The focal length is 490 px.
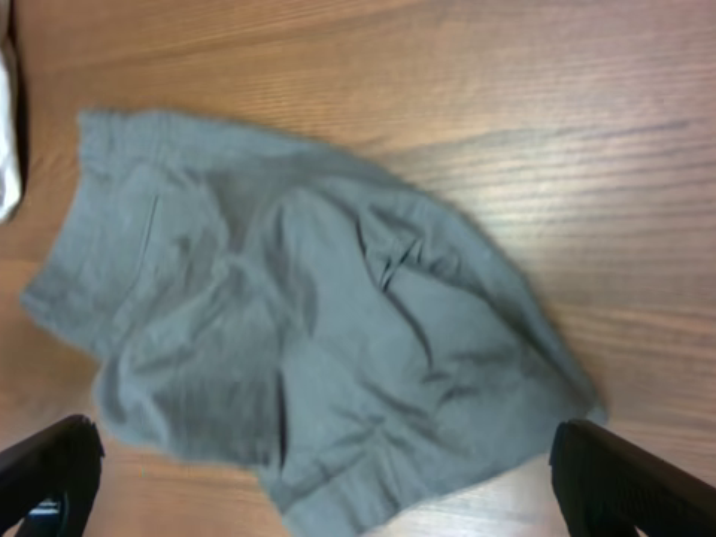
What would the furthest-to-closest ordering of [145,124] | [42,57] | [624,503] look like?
[42,57], [145,124], [624,503]

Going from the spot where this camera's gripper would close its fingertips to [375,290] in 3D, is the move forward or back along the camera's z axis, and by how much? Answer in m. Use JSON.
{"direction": "forward", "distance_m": 0.274}

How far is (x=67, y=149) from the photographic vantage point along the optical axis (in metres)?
0.501

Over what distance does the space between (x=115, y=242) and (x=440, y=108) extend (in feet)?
1.128

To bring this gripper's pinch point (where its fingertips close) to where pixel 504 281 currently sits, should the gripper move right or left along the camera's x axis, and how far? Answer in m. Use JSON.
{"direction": "right", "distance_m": 0.109}

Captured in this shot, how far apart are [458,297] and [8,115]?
0.505m

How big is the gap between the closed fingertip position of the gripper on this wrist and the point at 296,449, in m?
0.340

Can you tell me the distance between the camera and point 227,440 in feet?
1.211

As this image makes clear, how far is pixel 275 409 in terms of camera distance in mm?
405

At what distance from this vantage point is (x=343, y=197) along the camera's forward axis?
369mm

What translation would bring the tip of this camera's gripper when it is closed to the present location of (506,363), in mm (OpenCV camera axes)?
(107, 30, 242)

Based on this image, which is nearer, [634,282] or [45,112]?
[634,282]

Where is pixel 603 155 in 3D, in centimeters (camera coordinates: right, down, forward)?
(16.4, -7.5, 33.3)

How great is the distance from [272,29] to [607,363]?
14.58 inches

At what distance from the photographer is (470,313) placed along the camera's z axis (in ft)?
1.132

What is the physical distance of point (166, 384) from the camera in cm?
35.5

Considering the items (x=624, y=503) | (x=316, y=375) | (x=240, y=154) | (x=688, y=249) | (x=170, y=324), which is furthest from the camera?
(x=240, y=154)

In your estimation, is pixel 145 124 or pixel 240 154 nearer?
pixel 240 154

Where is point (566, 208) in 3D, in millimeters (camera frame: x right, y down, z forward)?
(143, -42, 343)

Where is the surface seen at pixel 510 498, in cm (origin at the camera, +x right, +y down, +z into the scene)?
(11.4, 17.3, 36.9)

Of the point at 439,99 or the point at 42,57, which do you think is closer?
the point at 439,99

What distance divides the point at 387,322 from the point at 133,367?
7.73 inches

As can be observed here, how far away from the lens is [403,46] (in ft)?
1.222

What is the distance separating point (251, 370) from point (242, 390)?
17 millimetres

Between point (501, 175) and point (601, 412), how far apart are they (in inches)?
6.97

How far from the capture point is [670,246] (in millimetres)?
324

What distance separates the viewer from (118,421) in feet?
1.137
